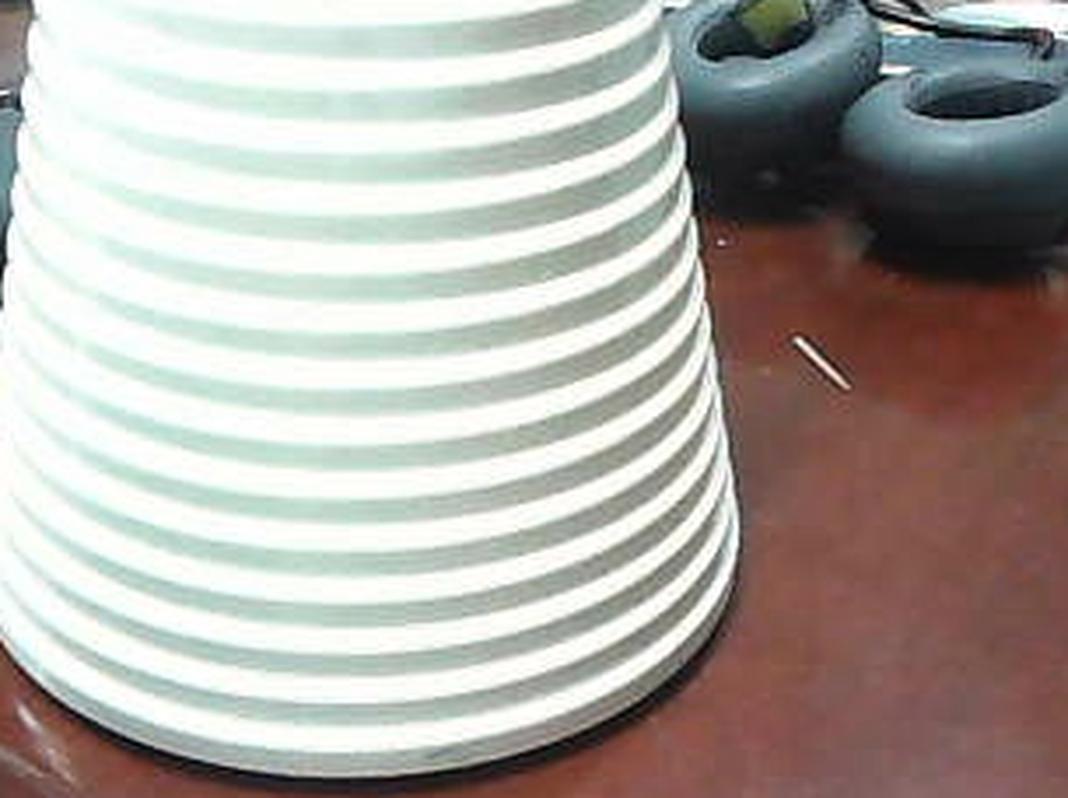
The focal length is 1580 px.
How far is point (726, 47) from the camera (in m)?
0.54
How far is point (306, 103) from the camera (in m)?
0.26
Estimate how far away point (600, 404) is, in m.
0.29
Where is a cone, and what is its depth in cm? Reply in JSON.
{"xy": [369, 166], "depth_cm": 26.1}
